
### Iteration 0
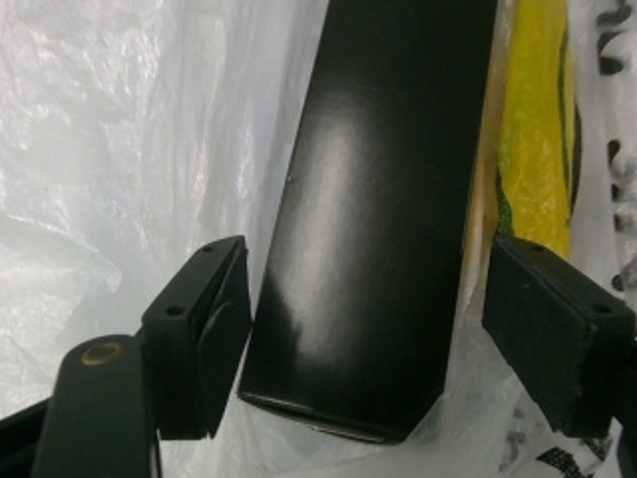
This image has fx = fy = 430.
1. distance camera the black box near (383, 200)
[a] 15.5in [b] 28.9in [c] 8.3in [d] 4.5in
[d] 4.5in
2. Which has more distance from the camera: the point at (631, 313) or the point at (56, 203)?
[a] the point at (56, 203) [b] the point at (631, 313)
[a] the point at (56, 203)

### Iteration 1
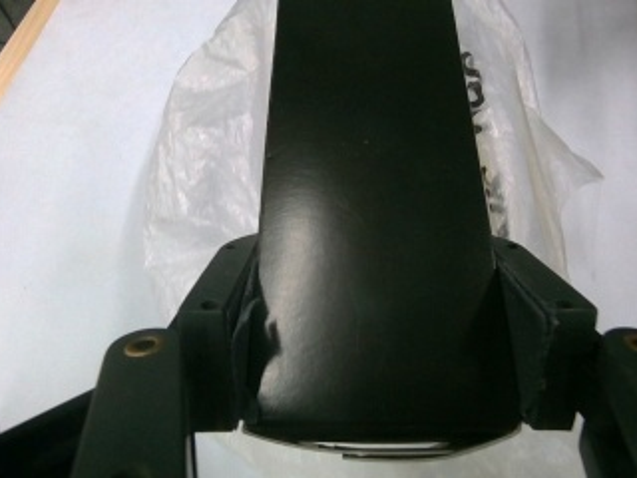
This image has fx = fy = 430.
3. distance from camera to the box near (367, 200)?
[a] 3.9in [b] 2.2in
[a] 3.9in
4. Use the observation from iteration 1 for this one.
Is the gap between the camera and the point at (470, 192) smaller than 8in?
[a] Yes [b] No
[a] Yes

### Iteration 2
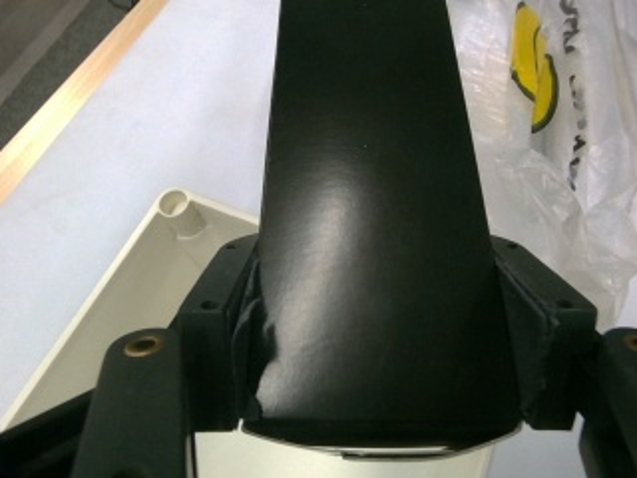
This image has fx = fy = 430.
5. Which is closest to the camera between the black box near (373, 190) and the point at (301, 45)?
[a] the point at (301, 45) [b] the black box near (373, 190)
[b] the black box near (373, 190)
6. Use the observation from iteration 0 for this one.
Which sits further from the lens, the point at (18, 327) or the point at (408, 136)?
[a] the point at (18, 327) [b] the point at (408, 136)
[a] the point at (18, 327)
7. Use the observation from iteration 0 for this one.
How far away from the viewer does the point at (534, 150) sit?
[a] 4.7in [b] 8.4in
[a] 4.7in

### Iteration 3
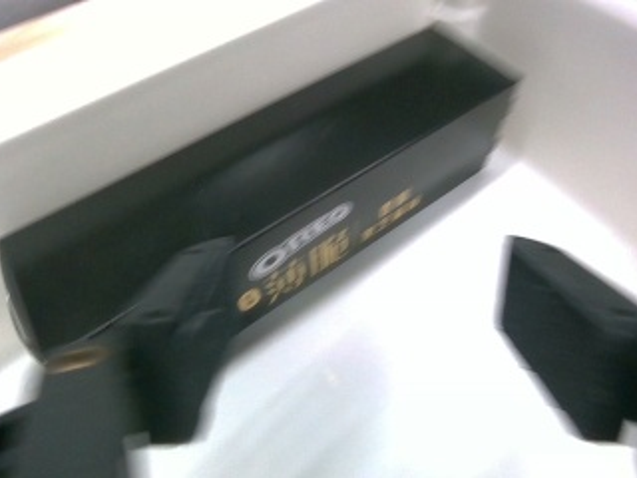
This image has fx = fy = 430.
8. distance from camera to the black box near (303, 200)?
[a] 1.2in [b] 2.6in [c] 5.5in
[c] 5.5in
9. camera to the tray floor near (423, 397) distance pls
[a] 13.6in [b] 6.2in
[b] 6.2in
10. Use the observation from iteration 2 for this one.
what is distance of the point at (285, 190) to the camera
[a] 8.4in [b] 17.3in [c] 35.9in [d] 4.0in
[d] 4.0in
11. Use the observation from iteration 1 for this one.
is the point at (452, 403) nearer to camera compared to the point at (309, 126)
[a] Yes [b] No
[a] Yes
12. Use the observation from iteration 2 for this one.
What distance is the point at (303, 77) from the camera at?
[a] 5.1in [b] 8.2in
[a] 5.1in
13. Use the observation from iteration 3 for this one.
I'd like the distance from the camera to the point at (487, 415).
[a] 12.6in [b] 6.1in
[b] 6.1in
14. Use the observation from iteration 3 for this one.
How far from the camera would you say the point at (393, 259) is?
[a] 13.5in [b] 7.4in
[b] 7.4in
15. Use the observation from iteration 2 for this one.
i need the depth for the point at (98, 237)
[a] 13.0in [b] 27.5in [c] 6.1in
[a] 13.0in
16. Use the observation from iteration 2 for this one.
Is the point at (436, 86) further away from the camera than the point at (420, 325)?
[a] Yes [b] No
[a] Yes
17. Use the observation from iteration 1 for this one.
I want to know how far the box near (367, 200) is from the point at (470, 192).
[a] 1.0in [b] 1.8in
[a] 1.0in
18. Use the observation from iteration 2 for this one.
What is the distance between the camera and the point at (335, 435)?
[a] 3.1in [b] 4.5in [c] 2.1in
[a] 3.1in
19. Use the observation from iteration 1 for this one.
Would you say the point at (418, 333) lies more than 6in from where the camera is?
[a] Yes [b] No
[b] No
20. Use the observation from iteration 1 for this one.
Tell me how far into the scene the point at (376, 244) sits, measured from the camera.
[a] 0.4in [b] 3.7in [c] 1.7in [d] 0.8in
[b] 3.7in
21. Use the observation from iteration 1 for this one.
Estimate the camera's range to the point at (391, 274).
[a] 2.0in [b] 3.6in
[b] 3.6in
